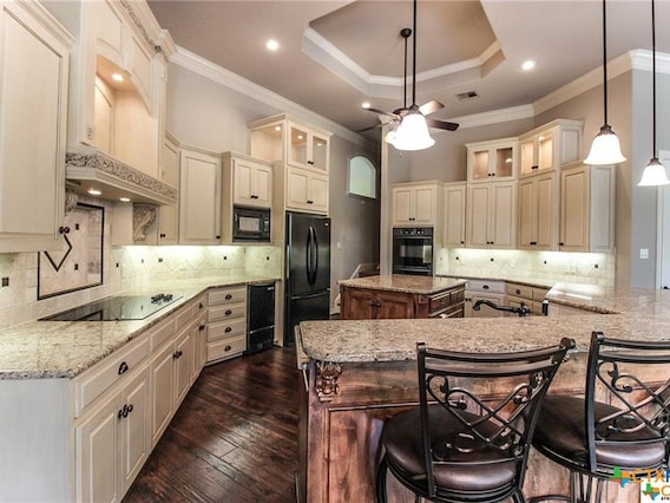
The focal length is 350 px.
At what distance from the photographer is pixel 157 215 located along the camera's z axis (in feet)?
10.9

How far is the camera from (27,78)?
156 centimetres

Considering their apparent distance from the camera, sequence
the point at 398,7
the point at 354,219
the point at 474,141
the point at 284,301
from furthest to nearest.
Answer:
1. the point at 354,219
2. the point at 474,141
3. the point at 284,301
4. the point at 398,7

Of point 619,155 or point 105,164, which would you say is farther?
point 619,155

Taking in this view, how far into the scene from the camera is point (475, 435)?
104cm

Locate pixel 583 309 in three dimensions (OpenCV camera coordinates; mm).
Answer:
(1590, 374, 2204)

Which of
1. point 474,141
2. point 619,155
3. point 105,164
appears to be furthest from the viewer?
point 474,141

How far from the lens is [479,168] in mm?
5383

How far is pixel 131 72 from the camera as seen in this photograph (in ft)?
8.05

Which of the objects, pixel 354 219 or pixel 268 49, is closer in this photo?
pixel 268 49

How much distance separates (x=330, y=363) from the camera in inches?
50.8

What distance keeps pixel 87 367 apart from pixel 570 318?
2297mm

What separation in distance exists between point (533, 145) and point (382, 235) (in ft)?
8.39

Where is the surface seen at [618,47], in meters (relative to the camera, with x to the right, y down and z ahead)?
(2.95, -2.11, 3.57)

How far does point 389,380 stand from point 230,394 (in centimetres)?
215

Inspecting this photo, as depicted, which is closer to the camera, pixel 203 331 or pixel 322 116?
pixel 203 331

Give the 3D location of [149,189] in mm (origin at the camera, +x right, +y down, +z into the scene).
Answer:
(-1297, -433, 2438)

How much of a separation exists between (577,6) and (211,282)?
428 centimetres

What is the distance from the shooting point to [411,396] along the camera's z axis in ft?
4.58

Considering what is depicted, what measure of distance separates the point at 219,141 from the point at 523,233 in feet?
14.1

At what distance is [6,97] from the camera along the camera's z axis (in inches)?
56.9

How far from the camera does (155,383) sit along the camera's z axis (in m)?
2.16

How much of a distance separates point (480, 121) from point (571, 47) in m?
1.97
